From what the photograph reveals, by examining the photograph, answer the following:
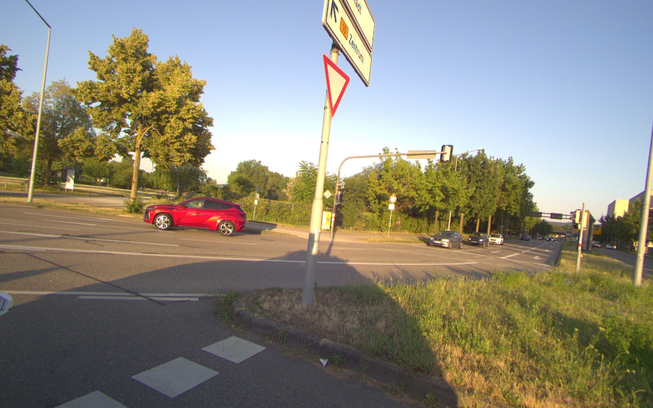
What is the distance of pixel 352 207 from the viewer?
108ft

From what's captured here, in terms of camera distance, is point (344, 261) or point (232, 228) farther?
point (232, 228)

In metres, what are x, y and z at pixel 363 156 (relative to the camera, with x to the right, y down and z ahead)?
(2.28, -3.49, 21.43)

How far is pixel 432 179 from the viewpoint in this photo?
111 ft

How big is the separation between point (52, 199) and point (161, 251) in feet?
67.1

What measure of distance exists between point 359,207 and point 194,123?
18.5 metres

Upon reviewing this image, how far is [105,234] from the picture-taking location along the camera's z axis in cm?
1115

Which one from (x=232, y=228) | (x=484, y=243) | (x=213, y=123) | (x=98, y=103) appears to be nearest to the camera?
(x=232, y=228)

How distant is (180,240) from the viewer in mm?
12025

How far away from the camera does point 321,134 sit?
4.72 metres

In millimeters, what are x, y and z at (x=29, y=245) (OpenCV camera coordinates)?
(-6807, 711, 7651)

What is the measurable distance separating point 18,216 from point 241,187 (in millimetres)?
59260

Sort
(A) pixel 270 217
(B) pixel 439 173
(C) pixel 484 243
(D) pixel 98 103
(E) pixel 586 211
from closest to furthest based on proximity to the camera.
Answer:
1. (E) pixel 586 211
2. (D) pixel 98 103
3. (A) pixel 270 217
4. (B) pixel 439 173
5. (C) pixel 484 243

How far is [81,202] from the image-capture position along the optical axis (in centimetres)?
2388

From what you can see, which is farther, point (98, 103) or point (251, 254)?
point (98, 103)

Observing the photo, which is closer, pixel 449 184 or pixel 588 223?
pixel 588 223

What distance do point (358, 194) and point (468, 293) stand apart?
25762 mm

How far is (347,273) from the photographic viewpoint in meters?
9.17

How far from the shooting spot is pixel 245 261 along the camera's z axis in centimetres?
919

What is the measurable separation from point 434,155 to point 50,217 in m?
18.8

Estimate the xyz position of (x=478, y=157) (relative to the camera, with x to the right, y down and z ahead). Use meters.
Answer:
(17.69, -6.31, 39.56)

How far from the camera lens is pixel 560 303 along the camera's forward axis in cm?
691

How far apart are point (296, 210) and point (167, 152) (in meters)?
13.2
